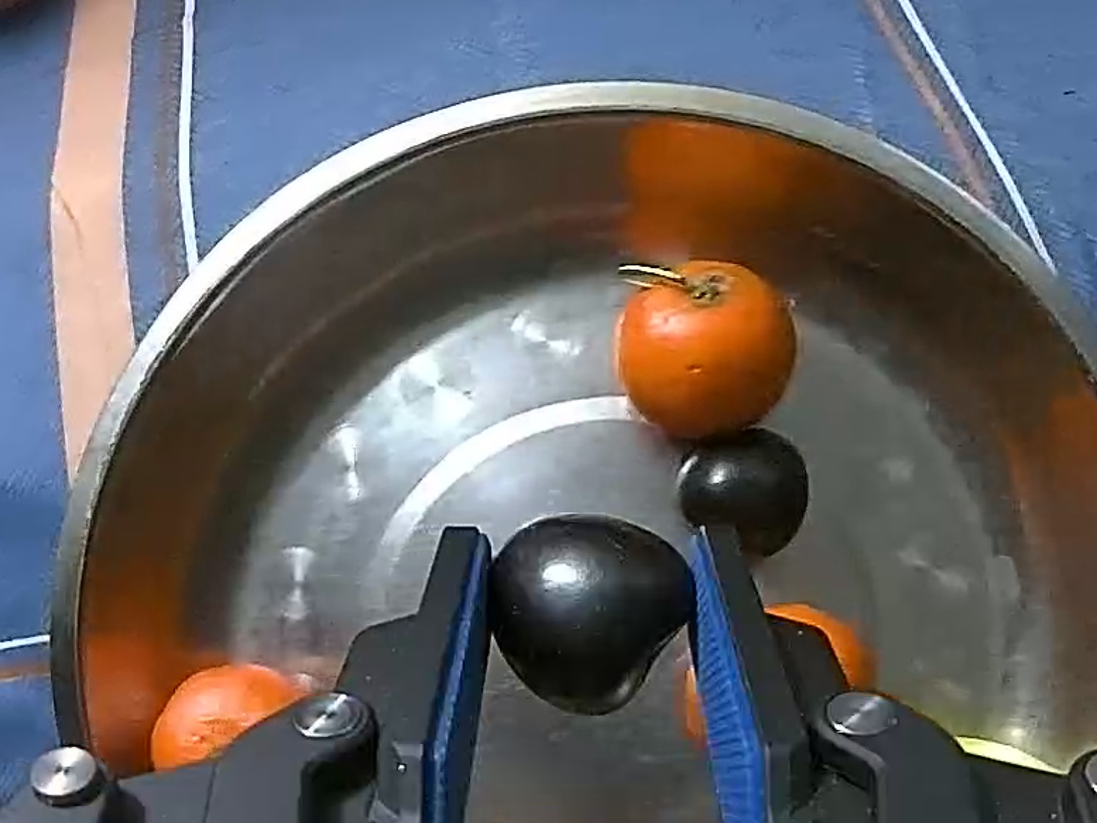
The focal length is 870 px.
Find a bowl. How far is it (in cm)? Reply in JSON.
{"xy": [189, 350], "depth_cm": 17.5}
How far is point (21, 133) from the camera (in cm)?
23.0
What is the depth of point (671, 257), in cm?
19.8
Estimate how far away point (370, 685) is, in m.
0.087
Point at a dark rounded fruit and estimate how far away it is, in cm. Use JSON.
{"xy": [585, 611], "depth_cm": 10.9}
